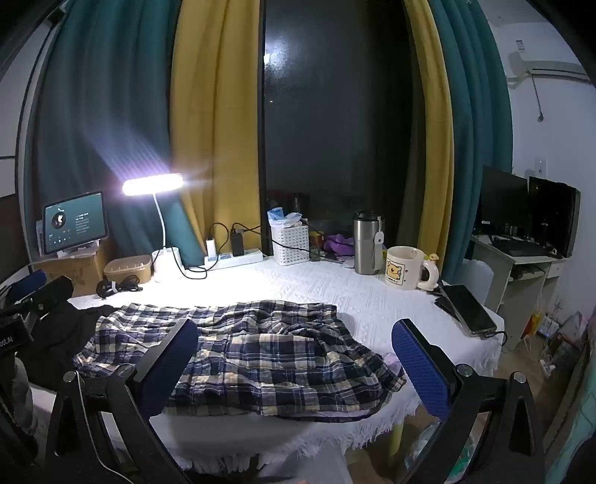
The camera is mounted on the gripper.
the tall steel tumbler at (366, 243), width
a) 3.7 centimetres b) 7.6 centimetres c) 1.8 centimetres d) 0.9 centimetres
b)

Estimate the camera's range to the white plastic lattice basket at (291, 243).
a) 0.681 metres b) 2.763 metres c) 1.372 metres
a)

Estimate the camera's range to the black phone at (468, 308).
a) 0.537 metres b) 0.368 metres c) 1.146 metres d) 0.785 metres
b)

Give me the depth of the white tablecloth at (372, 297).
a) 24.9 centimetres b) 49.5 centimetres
b)

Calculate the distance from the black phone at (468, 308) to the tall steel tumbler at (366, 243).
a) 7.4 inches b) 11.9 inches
b)

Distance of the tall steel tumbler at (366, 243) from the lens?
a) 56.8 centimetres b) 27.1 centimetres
a)

